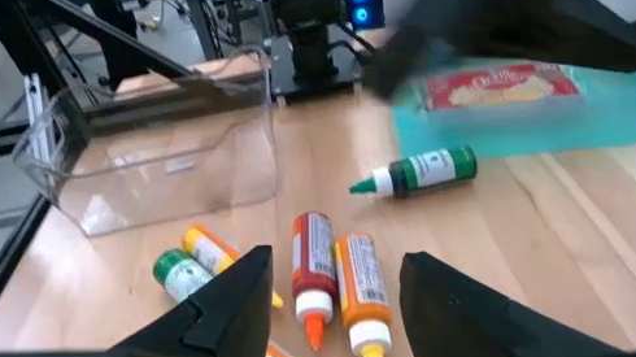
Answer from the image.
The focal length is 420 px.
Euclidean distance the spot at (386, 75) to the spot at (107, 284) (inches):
14
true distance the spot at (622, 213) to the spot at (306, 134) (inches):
13
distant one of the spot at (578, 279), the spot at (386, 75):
spot at (578, 279)
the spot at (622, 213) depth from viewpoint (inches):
14
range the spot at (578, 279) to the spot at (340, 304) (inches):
7
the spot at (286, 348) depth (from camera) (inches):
12
